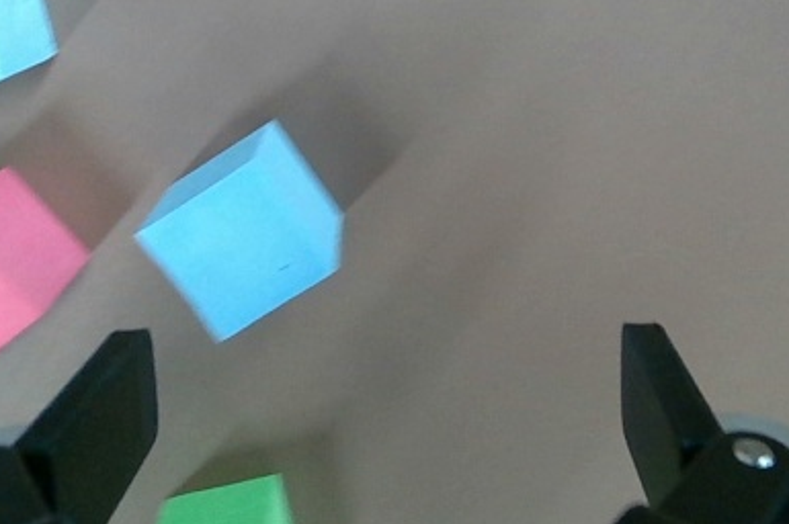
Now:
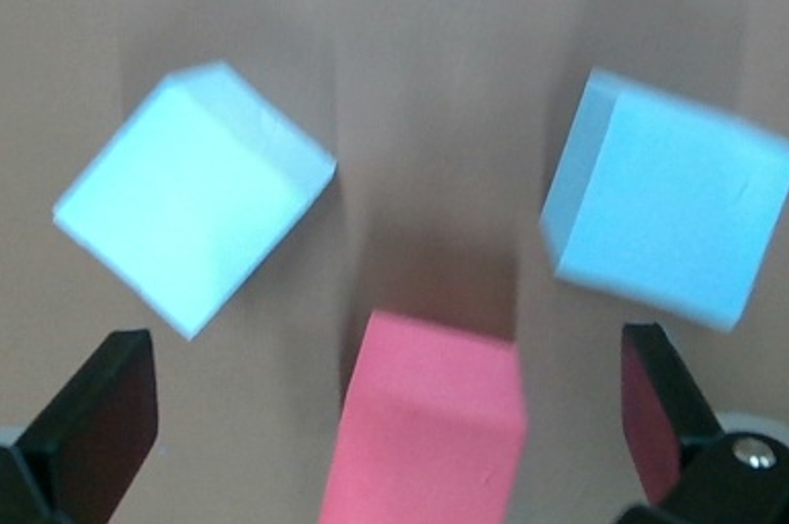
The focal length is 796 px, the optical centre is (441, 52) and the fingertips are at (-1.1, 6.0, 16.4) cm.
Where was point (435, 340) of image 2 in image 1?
[39, 214]
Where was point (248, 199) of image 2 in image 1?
out of view
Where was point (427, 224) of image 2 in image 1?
[88, 135]
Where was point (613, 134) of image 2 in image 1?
[233, 176]
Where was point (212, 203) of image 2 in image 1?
out of view
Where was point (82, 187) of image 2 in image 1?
out of view
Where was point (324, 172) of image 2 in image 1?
[40, 56]
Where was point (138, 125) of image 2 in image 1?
out of view
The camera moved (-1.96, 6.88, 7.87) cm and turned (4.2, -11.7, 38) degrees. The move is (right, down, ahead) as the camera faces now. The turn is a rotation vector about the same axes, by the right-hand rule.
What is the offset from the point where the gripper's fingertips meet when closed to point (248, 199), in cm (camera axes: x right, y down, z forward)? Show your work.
Same point in image 1: out of view, so can't triangulate
Estimated depth ≈ 25.3 cm
Right of the camera = (x - centre x) × depth / focal length = (248 - 441) × 25.3 / 796 = -6.1 cm
Down from the camera = (y - centre y) × depth / focal length = (199 - 52) × 25.3 / 796 = 4.7 cm
Offset = (right, down, depth) - fingertips = (-6.1, 4.7, 25.3) - (-1.1, 6.0, 16.4) = (-5.0, -1.3, 8.9) cm
Between the fingers? no
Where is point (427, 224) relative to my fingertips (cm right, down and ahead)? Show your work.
Same point in image 1: (88, 135)
Lens distortion: small
Without the rotation = (88, 135) rotated by (-4.2, 11.7, -38) degrees = (390, 327)
Shift in y = 327 - 224 = 103 px
Pixels from centre = 327 - 52 = 275 px
Depth = (focal length × move down - pixels from centre × move ahead) / shift = (796 × 6.88 - 275 × 7.87) / 103 = (5476.48 - 2164.25) / 103 = 3312.23 / 103 = 32.2 cm
Right of the camera = (x - centre x) × depth / focal length = (427 - 441) × 32.2 / 796 = -0.6 cm
Down from the camera = (y - centre y) × depth / focal length = (224 - 52) × 32.2 / 796 = 7.0 cm
Offset = (right, down, depth) - fingertips = (-0.6, 7.0, 32.2) - (-1.1, 6.0, 16.4) = (0.5, 1.0, 15.8) cm
Between the fingers? no
